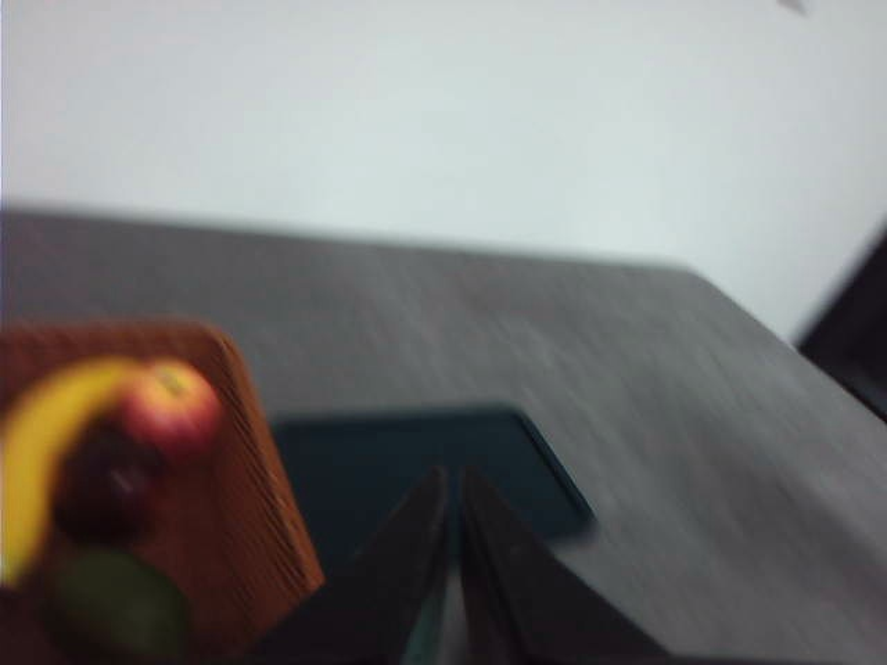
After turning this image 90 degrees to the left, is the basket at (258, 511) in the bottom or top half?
bottom
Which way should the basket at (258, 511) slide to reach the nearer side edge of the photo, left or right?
left
